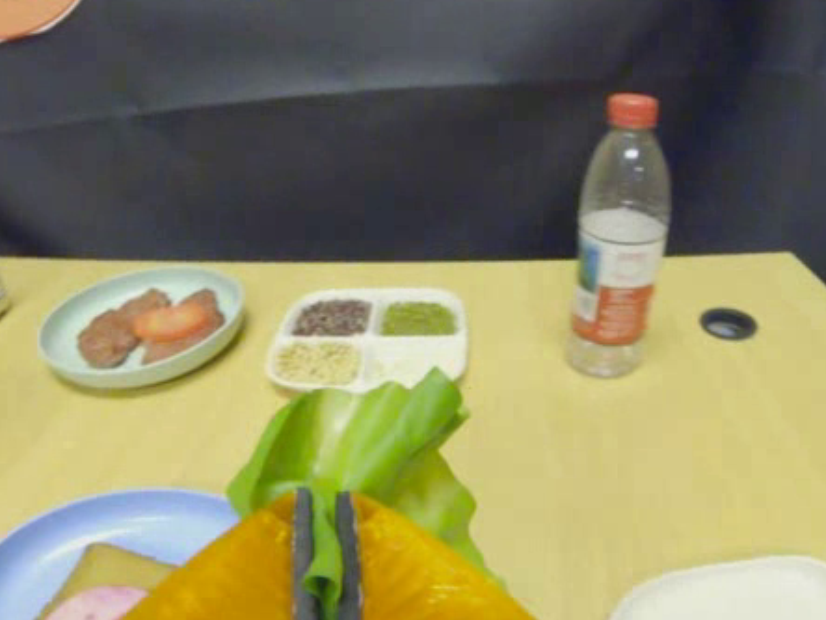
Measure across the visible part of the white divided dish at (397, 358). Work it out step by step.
True span ~ 16.0 cm
Edges: (274, 339), (467, 339)
Span in pixels = 467 - 274 = 193 px
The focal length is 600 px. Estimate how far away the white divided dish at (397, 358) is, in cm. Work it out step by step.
Depth = focal length * true span / span in pixels = 600 * 16.0 / 193 = 49.7 cm
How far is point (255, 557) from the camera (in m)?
0.101
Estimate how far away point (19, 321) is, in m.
0.606
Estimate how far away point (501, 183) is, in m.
0.747
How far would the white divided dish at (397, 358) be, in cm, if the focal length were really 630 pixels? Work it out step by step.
Depth = focal length * true span / span in pixels = 630 * 16.0 / 193 = 52.2 cm
